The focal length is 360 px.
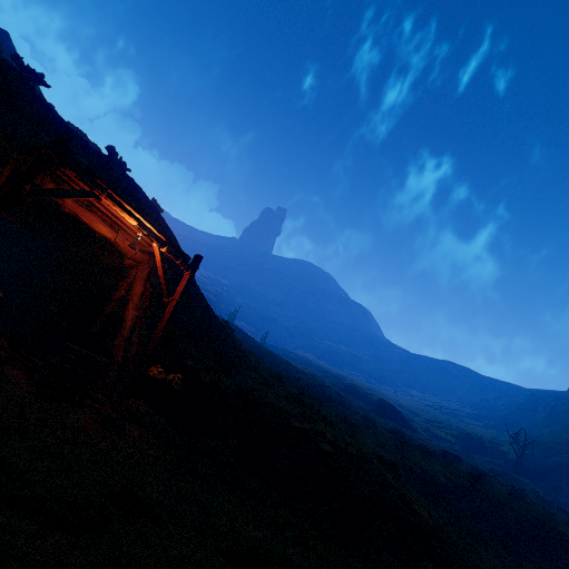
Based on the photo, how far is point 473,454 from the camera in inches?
2118

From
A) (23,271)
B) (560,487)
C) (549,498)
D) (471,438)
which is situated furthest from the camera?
(471,438)

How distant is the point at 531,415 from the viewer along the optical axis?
7467cm

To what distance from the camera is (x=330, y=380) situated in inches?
2486

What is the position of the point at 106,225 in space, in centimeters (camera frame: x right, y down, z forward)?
(-556, -180, 1091)

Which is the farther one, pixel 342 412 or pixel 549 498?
pixel 549 498

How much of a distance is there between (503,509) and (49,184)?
2466 cm

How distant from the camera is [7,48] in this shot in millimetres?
34709

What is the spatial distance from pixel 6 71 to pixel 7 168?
451 cm

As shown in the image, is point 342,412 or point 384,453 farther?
point 342,412

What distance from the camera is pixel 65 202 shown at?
31.9 ft

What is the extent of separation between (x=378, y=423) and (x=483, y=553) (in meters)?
23.2

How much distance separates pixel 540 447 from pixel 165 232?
68981mm

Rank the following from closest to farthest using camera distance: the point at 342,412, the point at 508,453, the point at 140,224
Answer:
the point at 140,224, the point at 342,412, the point at 508,453

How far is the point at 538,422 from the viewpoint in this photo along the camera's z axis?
6990 cm

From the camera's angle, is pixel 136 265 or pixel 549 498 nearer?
pixel 136 265

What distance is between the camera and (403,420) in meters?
51.0

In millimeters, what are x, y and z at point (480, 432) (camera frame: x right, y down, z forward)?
(35149, 26916, 64834)

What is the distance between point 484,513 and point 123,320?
63.8 feet

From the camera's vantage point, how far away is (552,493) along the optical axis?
42184 mm

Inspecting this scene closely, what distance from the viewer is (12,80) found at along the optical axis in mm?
10928

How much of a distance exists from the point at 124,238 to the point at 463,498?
793 inches

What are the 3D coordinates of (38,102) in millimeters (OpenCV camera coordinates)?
(-8390, -6129, 12012)
